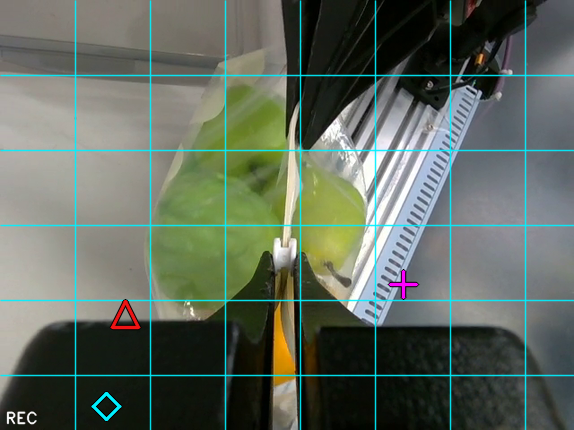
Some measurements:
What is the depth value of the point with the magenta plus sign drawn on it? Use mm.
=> approximately 413 millimetres
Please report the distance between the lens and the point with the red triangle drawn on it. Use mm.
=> approximately 326 millimetres
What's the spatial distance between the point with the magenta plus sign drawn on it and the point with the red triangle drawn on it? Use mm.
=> approximately 301 millimetres
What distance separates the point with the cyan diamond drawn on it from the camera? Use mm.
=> approximately 30 millimetres
